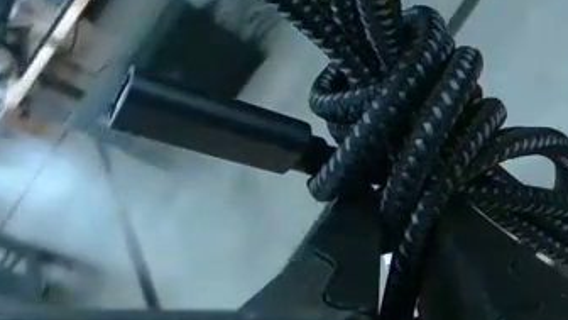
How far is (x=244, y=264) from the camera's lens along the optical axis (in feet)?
7.348

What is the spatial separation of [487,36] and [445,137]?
1.915 metres

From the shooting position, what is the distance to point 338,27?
92 millimetres

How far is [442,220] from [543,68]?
1720 millimetres

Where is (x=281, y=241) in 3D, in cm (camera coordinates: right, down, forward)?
(-0.3, 30.2, 212.1)

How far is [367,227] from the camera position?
82 mm

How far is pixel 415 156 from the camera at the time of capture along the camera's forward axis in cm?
8.7

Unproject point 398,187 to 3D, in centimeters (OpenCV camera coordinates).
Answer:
(1.9, 0.4, 8.8)

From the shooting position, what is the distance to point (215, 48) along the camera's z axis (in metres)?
3.056

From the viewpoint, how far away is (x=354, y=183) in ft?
0.311

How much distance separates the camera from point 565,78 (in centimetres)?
151.3

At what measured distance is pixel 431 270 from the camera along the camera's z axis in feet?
0.271

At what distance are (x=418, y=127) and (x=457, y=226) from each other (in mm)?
17

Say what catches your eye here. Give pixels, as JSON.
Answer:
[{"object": "plug", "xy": [202, 122]}, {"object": "black braided cable", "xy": [394, 122]}]

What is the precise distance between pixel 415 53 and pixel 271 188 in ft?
7.325
